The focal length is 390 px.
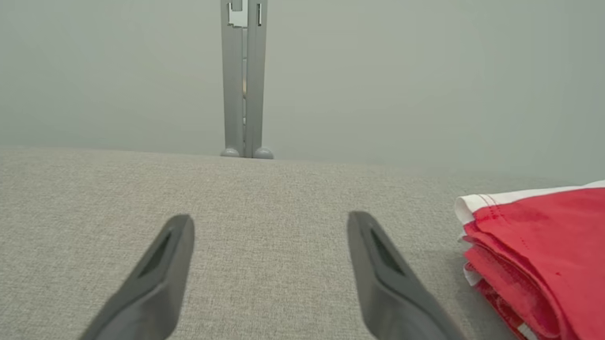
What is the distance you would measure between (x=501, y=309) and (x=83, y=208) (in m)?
0.328

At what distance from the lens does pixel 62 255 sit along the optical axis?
26.6 centimetres

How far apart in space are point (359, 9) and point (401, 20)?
73 millimetres

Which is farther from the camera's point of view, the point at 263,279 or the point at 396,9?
the point at 396,9

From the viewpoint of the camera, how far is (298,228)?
0.327 metres

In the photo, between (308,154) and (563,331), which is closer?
(563,331)

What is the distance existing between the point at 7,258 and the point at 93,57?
0.534m

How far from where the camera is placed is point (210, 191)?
367mm

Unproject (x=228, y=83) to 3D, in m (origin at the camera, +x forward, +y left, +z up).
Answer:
(0.722, 0.135, 0.160)

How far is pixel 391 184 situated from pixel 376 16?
377 mm

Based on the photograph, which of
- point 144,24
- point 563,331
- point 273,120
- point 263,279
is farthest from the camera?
point 273,120

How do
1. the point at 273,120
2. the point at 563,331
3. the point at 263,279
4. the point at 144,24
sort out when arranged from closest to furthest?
the point at 563,331 → the point at 263,279 → the point at 144,24 → the point at 273,120

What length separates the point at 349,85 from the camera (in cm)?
73.4

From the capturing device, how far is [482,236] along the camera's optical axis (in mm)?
252

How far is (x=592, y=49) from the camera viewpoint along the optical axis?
2.356ft

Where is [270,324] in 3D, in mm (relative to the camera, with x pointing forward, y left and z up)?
(234, 19, -95)

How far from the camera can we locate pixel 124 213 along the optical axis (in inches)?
12.57

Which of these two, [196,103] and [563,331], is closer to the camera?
[563,331]

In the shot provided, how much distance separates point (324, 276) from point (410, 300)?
20.4 cm

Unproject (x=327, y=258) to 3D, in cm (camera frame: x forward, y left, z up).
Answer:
(29.4, -1.9, -6.7)

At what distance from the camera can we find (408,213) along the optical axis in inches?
14.46

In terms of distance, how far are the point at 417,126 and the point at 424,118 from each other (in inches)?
0.71

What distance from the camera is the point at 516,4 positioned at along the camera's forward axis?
2.240ft
